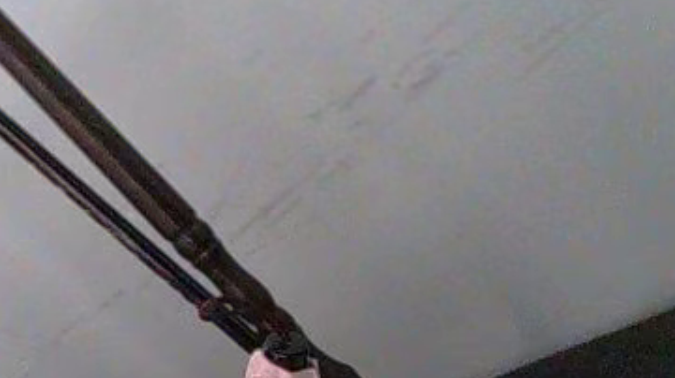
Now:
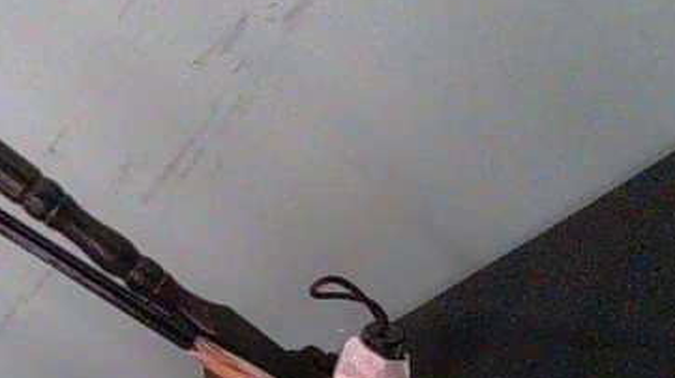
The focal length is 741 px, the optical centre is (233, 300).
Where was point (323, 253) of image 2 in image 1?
[400, 318]
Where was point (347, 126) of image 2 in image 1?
[452, 197]
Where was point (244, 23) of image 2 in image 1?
[369, 86]
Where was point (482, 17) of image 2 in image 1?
[608, 113]
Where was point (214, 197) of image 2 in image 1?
[303, 246]
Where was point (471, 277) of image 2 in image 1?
[548, 359]
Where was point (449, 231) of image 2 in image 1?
[533, 310]
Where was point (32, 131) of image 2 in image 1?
hidden
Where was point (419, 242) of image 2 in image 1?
[500, 317]
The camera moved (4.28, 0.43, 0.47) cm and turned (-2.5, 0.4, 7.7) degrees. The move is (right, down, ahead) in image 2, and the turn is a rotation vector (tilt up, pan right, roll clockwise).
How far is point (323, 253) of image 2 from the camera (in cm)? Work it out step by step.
In image 1: (400, 318)
Lens distortion: small
Corrected for the turn = (400, 318) rotated by (2.5, -0.4, -7.7) degrees = (393, 264)
Parallax in x = 393 - 323 = 70 px
Pixels from centre = 393 - 233 = 160 px
Depth = (focal length * move right - pixels from centre * move ahead) / parallax = (741 * 4.28 - 160 * 0.47) / 70 = (3171.48 - 75.2) / 70 = 3096.28 / 70 = 44.2 cm
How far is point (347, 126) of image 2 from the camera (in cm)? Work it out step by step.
In image 1: (452, 197)
Lens distortion: small
Corrected for the turn = (452, 197) rotated by (2.5, -0.4, -7.7) degrees = (430, 136)
Parallax in x = 430 - 347 = 83 px
Pixels from centre = 430 - 233 = 197 px
Depth = (focal length * move right - pixels from centre * move ahead) / parallax = (741 * 4.28 - 197 * 0.47) / 83 = (3171.48 - 92.59) / 83 = 3078.89 / 83 = 37.1 cm
